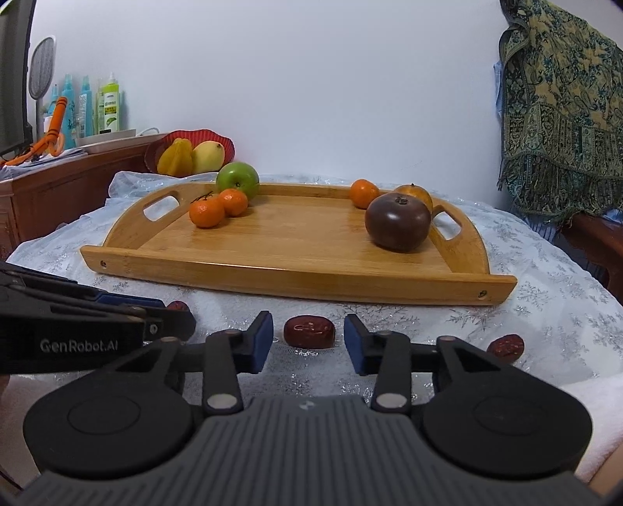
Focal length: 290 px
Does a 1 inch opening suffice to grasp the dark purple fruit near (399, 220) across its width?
no
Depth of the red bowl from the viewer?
roughly 23.9 inches
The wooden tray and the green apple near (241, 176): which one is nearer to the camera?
the wooden tray
